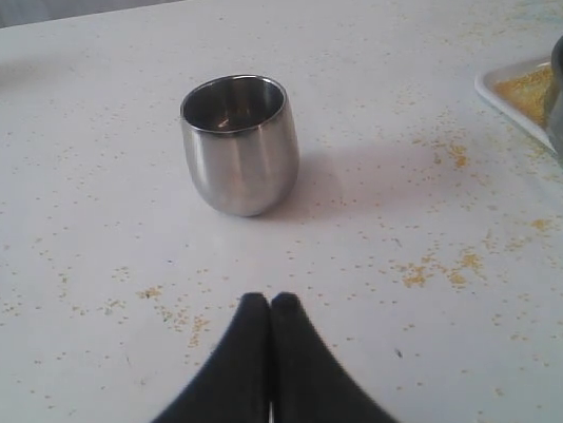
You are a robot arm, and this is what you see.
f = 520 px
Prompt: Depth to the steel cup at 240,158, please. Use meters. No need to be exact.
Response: 0.31

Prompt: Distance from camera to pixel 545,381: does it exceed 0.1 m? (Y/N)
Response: Y

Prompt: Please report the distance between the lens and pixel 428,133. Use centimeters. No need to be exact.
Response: 40

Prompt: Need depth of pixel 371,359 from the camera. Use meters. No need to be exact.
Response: 0.27

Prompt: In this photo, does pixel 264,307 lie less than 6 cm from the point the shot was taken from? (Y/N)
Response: N

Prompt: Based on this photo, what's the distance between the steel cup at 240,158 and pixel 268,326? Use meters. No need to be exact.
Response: 0.22

